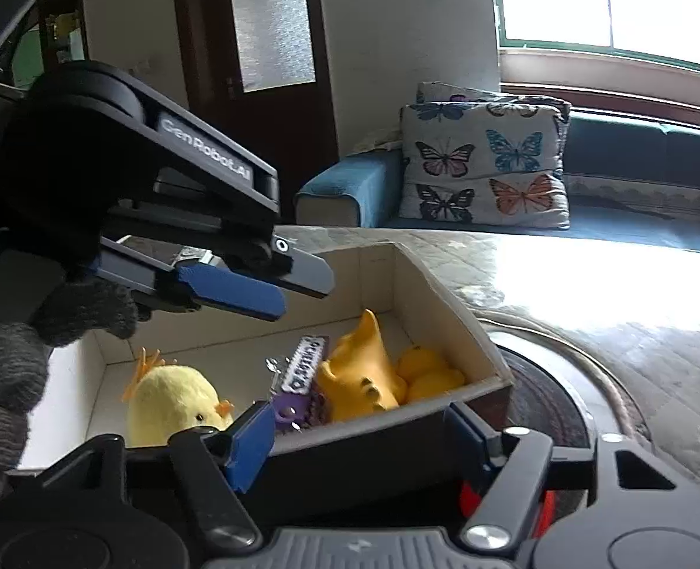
The point at (427, 130) vs the point at (379, 96): is the first one farther from the camera? (yes/no) No
From the point at (165, 474), how far is the point at (427, 130) (metres)? Tell me briefly. I get 1.60 m.
Could you check which is nearer to the camera, the point at (489, 59) or the point at (165, 474)? Tell me briefly. The point at (165, 474), it seems.
Which has the lower depth value, the point at (47, 3) or the point at (318, 34)? Tell me briefly. Looks like the point at (318, 34).
Could you tell me how far apart the point at (202, 135) and the point at (47, 3) really are (metres)? Tell me briefly. Approximately 3.64 m.
what is distance of the point at (202, 135) to the camera
In metres, please. Tell me briefly. It's about 0.11 m away.
Length of the straight line joining the point at (379, 96) and the point at (318, 34) (metres)? Tell me briefly. 0.43 m
